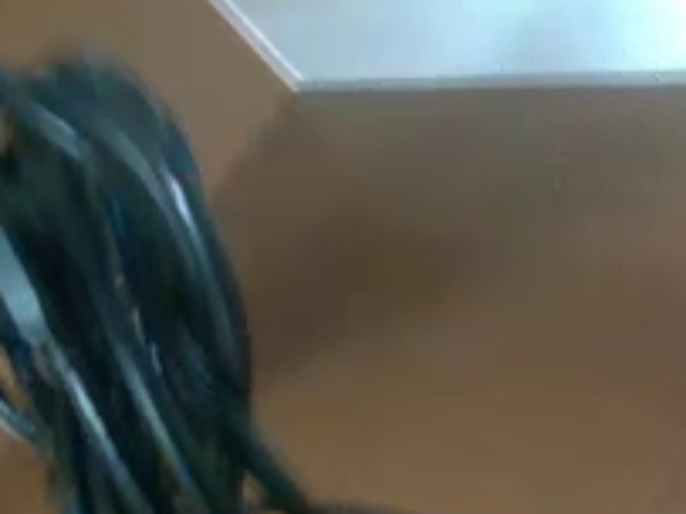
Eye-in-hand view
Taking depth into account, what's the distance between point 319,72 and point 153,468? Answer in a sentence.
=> I'd say 943 millimetres.
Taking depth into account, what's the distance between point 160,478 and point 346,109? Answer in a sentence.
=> I'd say 879 millimetres.
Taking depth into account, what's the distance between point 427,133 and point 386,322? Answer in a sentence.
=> I'd say 207 millimetres.
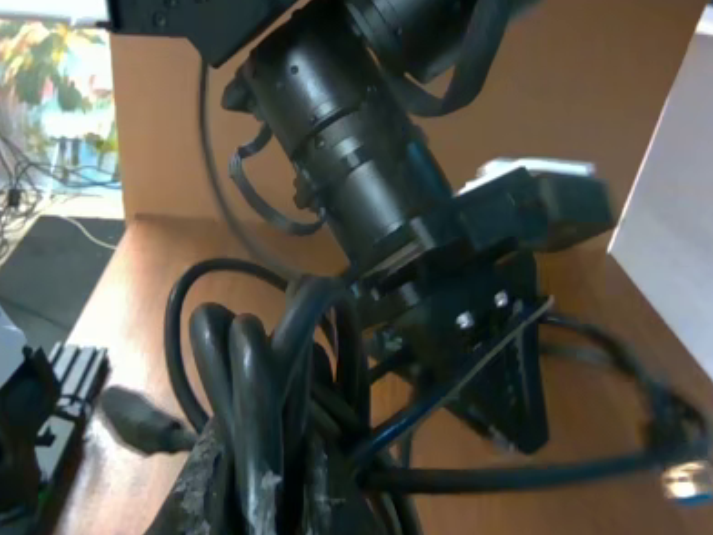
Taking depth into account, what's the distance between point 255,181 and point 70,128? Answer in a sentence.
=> I'd say 1960 millimetres.
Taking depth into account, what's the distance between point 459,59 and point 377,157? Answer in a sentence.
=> I'd say 51 millimetres.
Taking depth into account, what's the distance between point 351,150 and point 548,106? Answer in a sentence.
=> I'd say 753 millimetres.
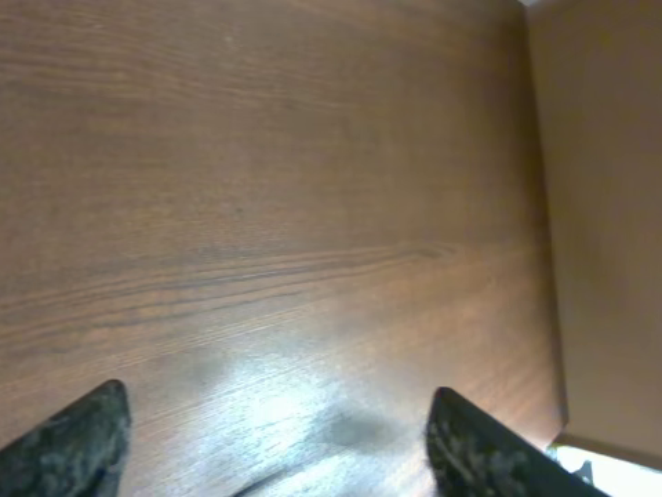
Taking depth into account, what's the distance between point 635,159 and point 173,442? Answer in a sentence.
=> I'd say 850 millimetres.
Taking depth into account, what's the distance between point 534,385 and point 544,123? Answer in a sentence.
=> I'd say 487 millimetres.
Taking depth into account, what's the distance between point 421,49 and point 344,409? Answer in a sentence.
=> I'd say 457 millimetres.
